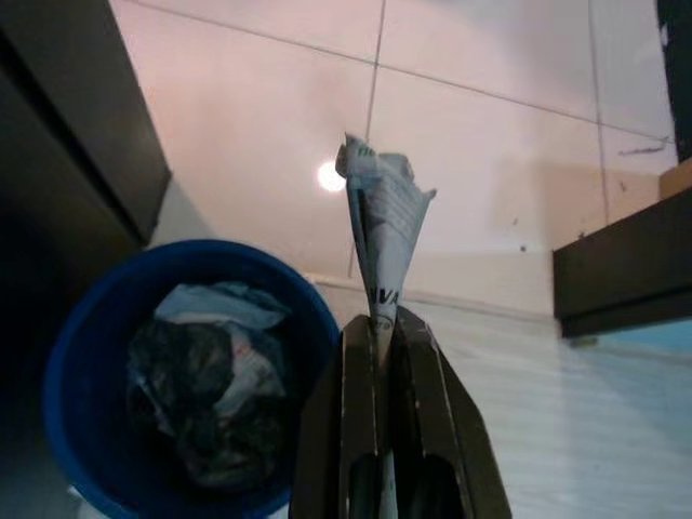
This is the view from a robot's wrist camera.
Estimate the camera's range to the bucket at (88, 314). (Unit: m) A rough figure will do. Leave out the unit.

0.46

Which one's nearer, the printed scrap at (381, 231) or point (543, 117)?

printed scrap at (381, 231)

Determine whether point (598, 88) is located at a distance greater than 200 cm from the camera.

no

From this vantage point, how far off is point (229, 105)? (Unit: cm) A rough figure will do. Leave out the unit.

90

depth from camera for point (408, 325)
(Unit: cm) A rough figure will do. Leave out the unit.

10

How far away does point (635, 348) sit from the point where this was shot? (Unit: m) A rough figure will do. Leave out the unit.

0.90

